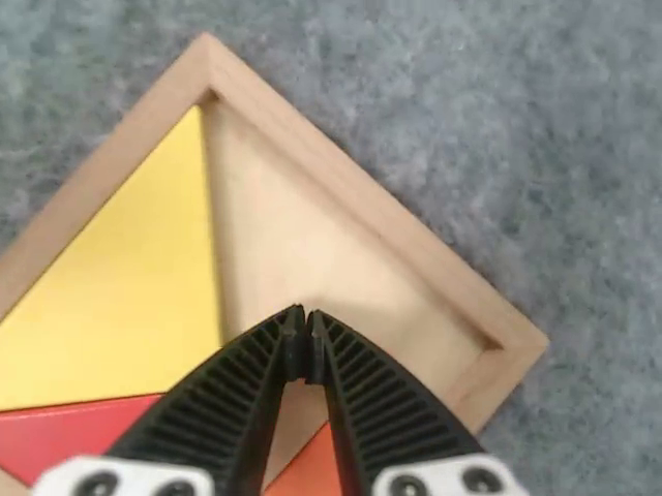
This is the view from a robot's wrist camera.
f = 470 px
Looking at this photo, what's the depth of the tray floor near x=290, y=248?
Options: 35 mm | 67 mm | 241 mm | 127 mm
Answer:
127 mm
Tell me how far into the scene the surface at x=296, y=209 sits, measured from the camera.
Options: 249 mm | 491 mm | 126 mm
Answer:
126 mm
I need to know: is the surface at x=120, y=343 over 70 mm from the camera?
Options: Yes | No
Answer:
Yes
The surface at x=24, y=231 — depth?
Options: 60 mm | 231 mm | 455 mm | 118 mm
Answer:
118 mm
